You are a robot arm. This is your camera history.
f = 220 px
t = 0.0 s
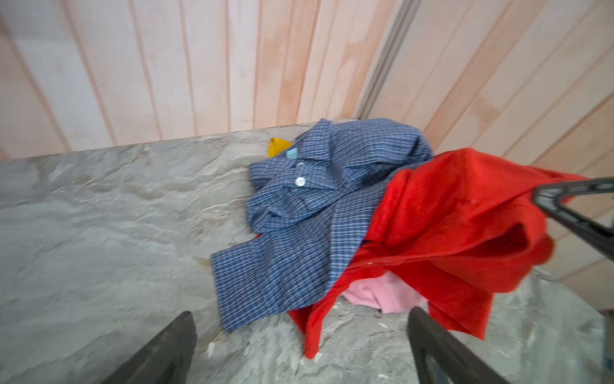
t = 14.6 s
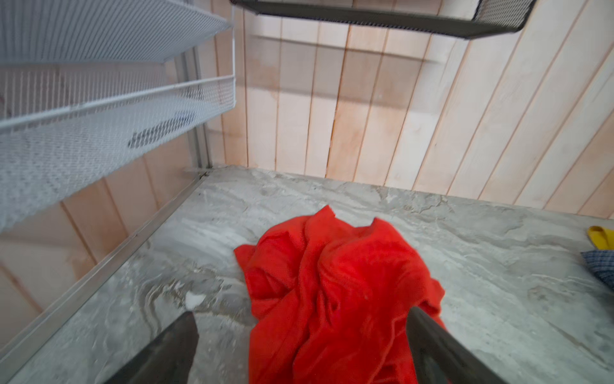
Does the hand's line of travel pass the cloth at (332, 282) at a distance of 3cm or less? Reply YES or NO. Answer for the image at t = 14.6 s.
NO
